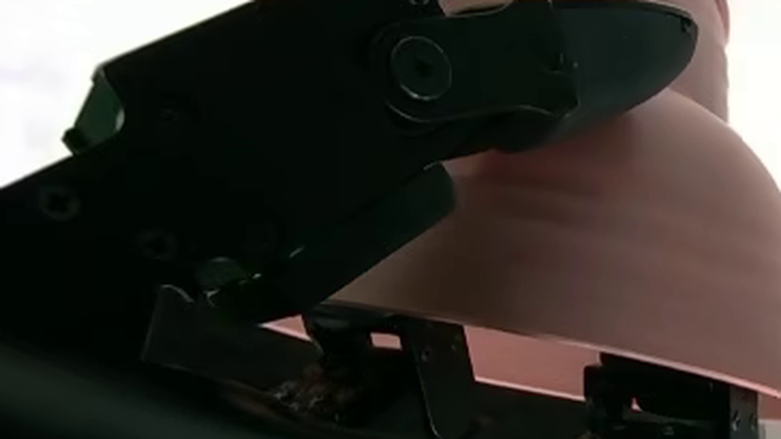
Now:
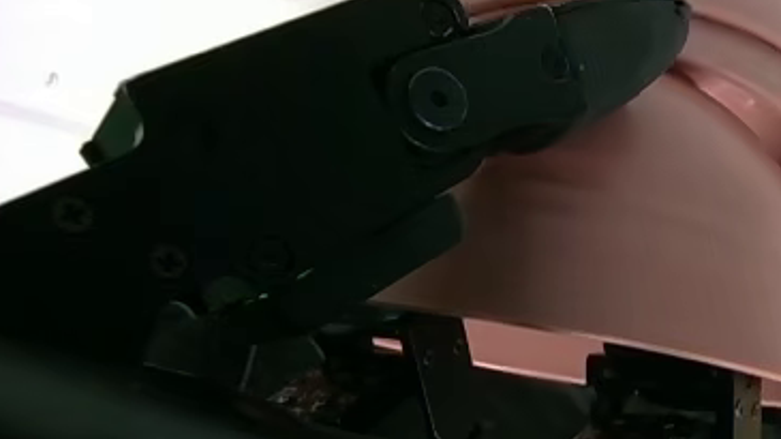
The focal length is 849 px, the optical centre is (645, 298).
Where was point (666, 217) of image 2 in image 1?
moved
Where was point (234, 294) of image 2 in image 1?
on the gripper
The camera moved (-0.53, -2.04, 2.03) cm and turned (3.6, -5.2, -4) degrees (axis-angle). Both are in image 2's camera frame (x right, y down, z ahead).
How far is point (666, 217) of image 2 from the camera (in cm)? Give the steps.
In image 1: it moved, so can't triangulate
Depth ≈ 12.9 cm
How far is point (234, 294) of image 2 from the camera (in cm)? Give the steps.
In image 1: it moves with the camera, so can't triangulate
Depth ≈ 7.8 cm
